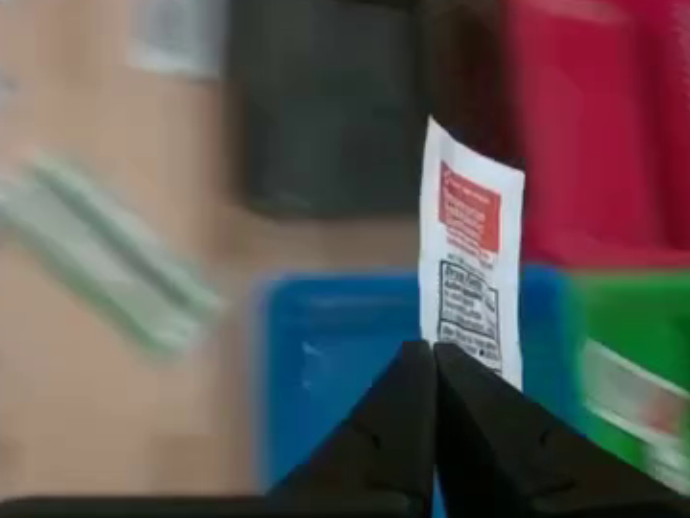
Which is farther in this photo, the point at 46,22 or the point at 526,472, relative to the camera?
the point at 46,22

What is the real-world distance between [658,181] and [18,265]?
0.952 feet

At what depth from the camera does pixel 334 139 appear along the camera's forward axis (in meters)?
0.272

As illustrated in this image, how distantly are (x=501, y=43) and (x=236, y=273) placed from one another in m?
0.140

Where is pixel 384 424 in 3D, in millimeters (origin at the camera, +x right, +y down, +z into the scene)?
(5, 20, 73)

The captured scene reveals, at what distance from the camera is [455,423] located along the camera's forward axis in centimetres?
8.1

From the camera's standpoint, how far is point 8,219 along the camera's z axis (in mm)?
232

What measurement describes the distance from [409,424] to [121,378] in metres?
0.183

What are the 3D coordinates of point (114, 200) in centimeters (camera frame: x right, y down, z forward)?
(-8.9, -2.2, 24.4)

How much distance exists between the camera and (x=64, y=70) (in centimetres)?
24.9

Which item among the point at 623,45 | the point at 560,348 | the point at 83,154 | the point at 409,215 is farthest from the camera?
the point at 623,45

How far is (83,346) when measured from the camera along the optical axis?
0.230m

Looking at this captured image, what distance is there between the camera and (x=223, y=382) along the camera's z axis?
0.789 feet

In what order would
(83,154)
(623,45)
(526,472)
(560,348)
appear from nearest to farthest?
(526,472)
(560,348)
(83,154)
(623,45)

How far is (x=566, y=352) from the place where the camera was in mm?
220

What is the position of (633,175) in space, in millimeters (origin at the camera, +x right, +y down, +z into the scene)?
(147, -43, 312)

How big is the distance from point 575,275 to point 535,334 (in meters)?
0.027

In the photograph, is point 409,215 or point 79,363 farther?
point 409,215

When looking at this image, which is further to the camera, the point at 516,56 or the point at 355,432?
the point at 516,56

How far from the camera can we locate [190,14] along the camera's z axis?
268 millimetres

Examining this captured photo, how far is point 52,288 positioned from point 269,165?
9.5 cm

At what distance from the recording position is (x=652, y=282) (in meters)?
0.236

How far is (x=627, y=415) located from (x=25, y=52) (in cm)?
29.5
